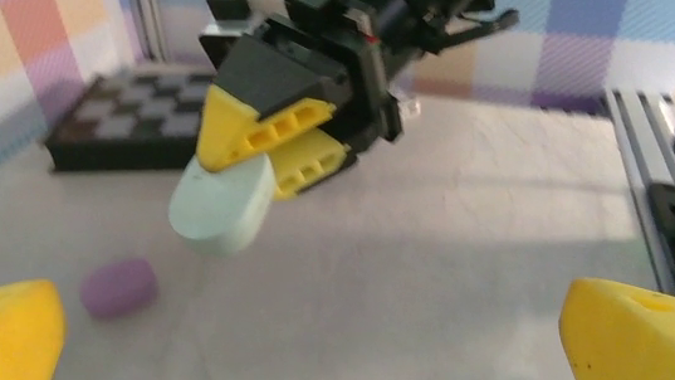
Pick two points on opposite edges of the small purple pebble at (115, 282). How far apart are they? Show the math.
Real size ≈ 4.9 cm
Edges: (106, 264), (132, 314)
Apparent size = √((132 − 106)² + (314 − 264)²) = 56 px
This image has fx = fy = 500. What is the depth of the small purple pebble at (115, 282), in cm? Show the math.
Distance from the camera = focal length × real size ÷ apparent size = 500 × 4.9 ÷ 56 = 43.8 cm
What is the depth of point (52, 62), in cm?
71.0
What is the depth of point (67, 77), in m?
0.74
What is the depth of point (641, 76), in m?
0.66
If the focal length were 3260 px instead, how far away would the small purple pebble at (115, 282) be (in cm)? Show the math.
Distance from the camera = focal length × real size ÷ apparent size = 3260 × 4.9 ÷ 56 = 285.3 cm
